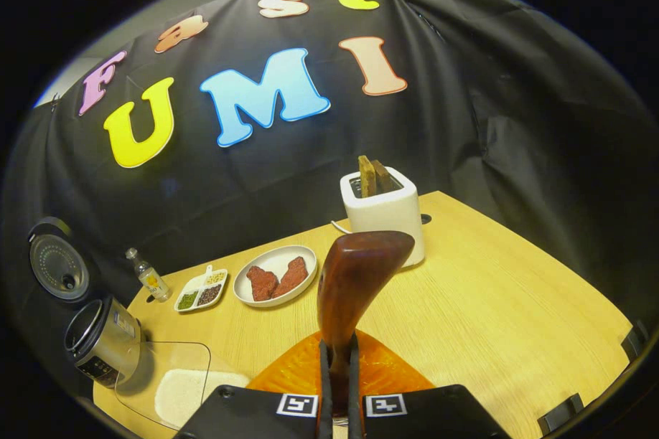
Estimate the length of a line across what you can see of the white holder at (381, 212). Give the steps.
Actual size ~ 10.8 cm
Edge pixels: (350, 224), (420, 213)
Size in the image = sqrt((420 - 350)**2 + (224 - 213)**2) = 71 px
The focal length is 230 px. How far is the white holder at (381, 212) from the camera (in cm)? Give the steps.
Depth = focal length * actual size / size in the image = 230 * 10.8 / 71 = 35.0 cm
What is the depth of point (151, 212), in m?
0.593
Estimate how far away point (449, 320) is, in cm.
26.6
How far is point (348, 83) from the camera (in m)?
0.553
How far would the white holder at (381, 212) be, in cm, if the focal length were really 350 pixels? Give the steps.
Depth = focal length * actual size / size in the image = 350 * 10.8 / 71 = 53.2 cm
